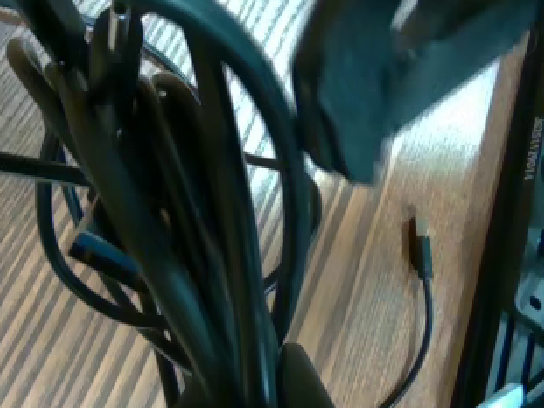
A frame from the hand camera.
**Camera-to-surface at (x=39, y=310) range?**
Around 7.7 in

**Not the pixel distance, the real one: how far is the surface at (x=39, y=310) from the surface at (x=11, y=119)?**
Around 2.6 in

**Check whether the distance from the camera to the surface at (x=534, y=261) is below 30 in. Return a boolean.**
True

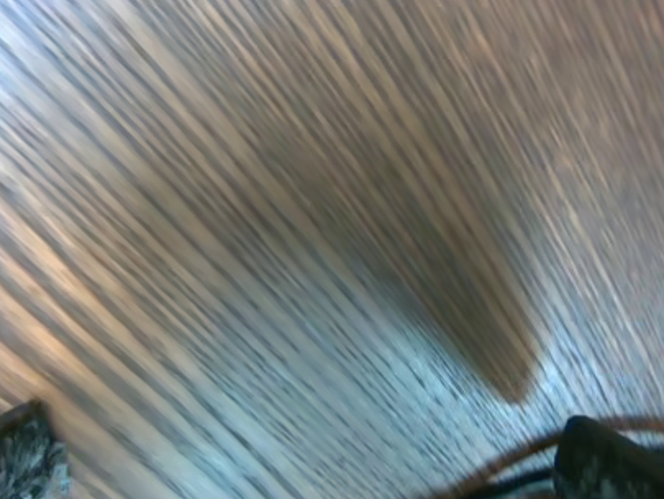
**Camera-to-surface at (x=310, y=486) range?**
Around 4.3 in

**Not the pixel distance, the real one: how far is the surface at (x=310, y=486) from the surface at (x=427, y=146)?**
Around 2.9 in

**Check whether the distance from the camera to the surface at (x=128, y=311) is below 2.4 in. Return a boolean.**
False

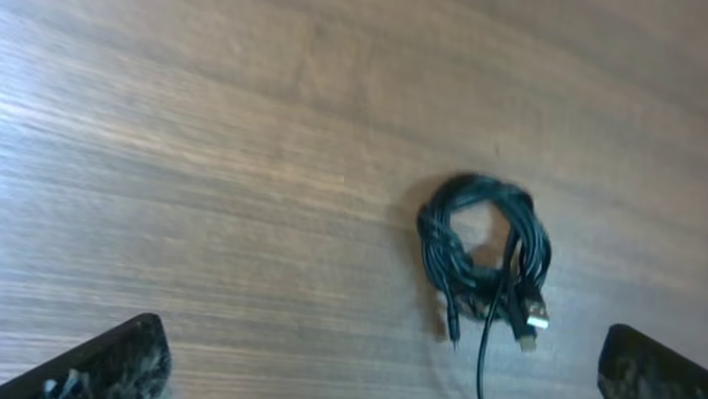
**Camera-to-surface at (x=483, y=45) range?**
Around 11.8 in

**Not the pixel distance, the real one: how far is the surface at (x=483, y=45) from the surface at (x=528, y=327)?**
Around 7.1 in

**Check whether the distance from the camera to the surface at (x=528, y=327) is below 20 in. Return a boolean.**
True

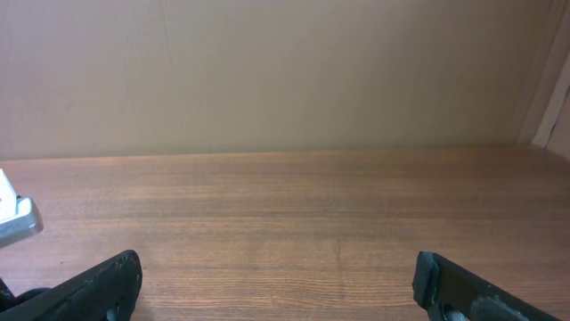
**Camera-to-surface at (x=357, y=284) range?**
Around 12.1 in

**Not the pixel distance, the real one: how far is the surface at (x=541, y=304) from the surface at (x=536, y=181)?**
Around 11.2 in

**Check whether the distance from the camera to the surface at (x=541, y=304) is below 8.8 in. Return a boolean.**
False

